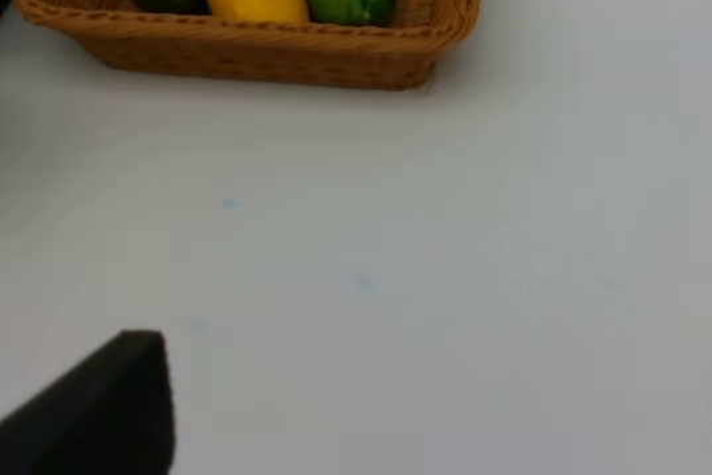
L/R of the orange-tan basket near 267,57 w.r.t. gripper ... left
